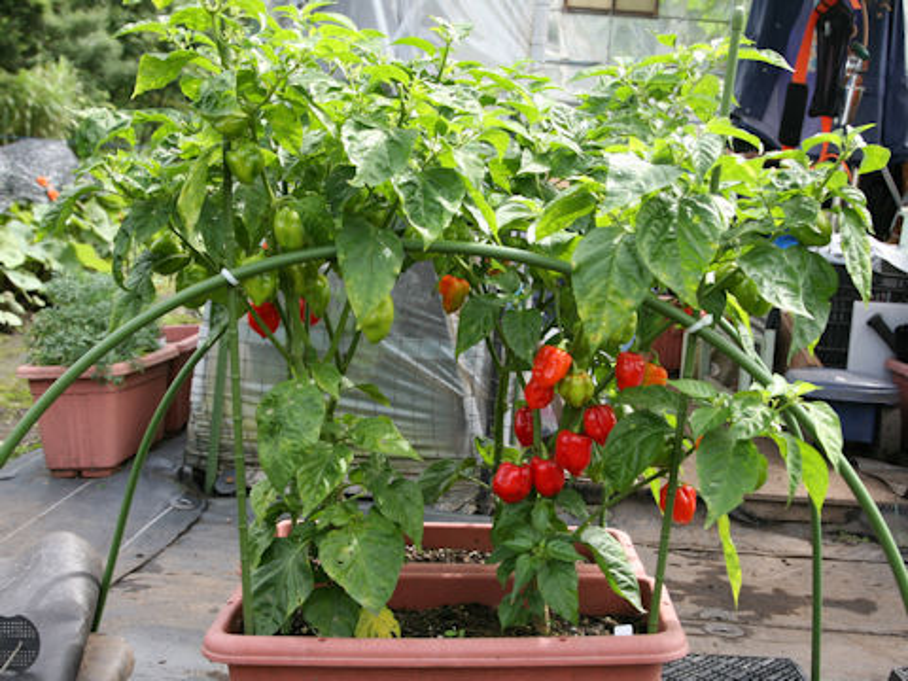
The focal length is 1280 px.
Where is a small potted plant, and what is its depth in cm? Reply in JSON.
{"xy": [103, 388], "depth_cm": 322.4}
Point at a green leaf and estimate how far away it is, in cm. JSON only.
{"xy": [608, 282], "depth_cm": 153.7}
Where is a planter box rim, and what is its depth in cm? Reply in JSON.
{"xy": [449, 647], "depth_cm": 160.7}
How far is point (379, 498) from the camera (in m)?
1.690
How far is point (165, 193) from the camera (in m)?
1.680
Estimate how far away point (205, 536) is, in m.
2.987
